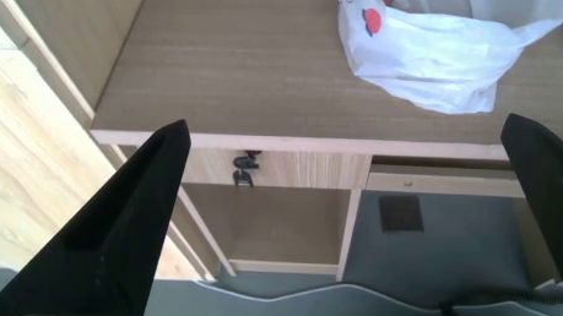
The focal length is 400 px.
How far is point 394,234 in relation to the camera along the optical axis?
1.09m

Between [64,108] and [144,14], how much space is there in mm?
188

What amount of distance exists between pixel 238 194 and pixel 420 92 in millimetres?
697

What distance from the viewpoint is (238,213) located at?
3.367ft

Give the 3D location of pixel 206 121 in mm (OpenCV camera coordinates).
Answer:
(-80, -39, 445)

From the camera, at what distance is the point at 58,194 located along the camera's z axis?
62.3 centimetres

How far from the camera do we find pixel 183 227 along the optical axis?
2.557 ft

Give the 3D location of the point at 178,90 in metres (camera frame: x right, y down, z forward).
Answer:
(-0.117, -0.078, 0.472)

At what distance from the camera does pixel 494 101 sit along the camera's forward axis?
0.44 meters

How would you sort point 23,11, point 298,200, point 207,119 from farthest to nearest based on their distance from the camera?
1. point 298,200
2. point 207,119
3. point 23,11

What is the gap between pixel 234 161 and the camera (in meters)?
0.47

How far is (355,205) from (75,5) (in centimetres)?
45.3

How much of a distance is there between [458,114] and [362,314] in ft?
2.29

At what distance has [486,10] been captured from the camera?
1.667 feet

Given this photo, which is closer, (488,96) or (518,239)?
(488,96)

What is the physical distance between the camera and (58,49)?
401 millimetres

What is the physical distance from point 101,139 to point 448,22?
1.261 feet

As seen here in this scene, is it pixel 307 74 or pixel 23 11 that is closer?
pixel 23 11

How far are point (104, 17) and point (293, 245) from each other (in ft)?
2.20

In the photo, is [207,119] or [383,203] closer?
[207,119]

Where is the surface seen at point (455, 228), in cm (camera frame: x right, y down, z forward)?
(47.9, 19.4, 108.7)

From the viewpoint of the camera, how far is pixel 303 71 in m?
0.48

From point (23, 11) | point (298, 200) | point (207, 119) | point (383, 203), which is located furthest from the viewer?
point (383, 203)
